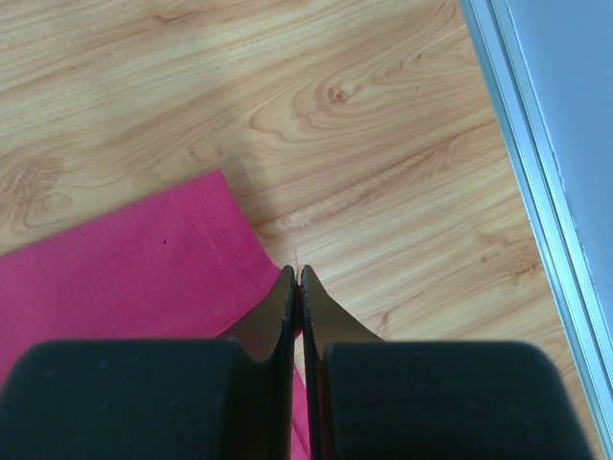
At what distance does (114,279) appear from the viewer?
0.178 metres

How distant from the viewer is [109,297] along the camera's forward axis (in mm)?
178

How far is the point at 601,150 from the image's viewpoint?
0.774ft

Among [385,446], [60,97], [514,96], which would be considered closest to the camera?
[385,446]

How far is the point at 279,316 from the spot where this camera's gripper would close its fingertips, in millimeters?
54

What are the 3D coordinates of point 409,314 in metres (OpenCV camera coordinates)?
(0.060, 0.048, 0.206)

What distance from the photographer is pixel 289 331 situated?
3.49 inches

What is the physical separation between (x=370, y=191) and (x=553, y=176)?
16.2cm

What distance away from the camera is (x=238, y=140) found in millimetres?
187

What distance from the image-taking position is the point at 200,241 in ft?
0.605

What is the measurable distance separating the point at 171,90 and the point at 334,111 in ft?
0.270

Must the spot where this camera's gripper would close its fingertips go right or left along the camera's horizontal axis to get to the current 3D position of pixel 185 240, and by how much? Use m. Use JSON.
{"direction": "left", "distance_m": 0.057}

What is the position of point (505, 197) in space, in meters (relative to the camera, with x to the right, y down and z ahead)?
(0.117, -0.018, 0.212)

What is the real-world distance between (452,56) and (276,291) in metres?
0.171

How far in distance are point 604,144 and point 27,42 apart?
1.073 ft

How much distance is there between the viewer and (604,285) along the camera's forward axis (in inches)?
10.65

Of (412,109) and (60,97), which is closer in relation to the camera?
(60,97)

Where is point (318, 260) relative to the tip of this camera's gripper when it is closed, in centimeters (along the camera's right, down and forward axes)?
(1.0, -0.4, 4.8)

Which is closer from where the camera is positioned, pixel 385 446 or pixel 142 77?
pixel 385 446

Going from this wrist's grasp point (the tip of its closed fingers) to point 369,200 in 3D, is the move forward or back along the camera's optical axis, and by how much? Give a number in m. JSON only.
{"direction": "forward", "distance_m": 0.050}

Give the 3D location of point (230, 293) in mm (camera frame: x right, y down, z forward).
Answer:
(-37, 33, 189)

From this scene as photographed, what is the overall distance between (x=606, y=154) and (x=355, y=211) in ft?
0.569

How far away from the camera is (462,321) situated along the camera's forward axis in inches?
8.33

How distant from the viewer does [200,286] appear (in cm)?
18.5

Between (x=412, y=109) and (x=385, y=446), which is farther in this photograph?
(x=412, y=109)

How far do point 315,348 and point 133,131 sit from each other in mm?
152

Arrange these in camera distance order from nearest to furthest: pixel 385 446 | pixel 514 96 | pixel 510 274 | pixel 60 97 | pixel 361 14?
pixel 385 446, pixel 60 97, pixel 361 14, pixel 510 274, pixel 514 96
